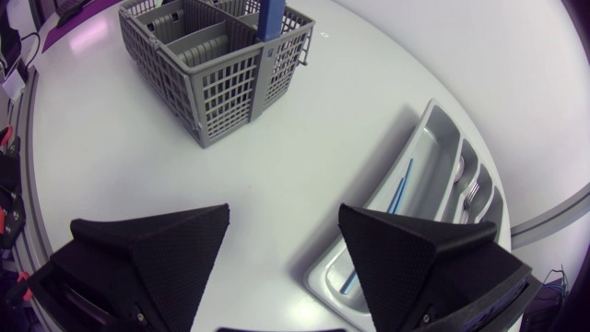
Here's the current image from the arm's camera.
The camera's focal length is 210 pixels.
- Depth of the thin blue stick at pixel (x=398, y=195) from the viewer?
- The thin blue stick at pixel (x=398, y=195) sits about 9.8 in away.
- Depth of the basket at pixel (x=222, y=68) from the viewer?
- The basket at pixel (x=222, y=68) sits about 5.5 in away.
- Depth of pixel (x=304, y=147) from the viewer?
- Pixel (x=304, y=147) sits about 10.1 in away.
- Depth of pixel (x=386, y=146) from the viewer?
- Pixel (x=386, y=146) sits about 11.4 in away.
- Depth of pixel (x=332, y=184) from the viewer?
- Pixel (x=332, y=184) sits about 9.5 in away.
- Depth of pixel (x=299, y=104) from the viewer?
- Pixel (x=299, y=104) sits about 11.3 in away.
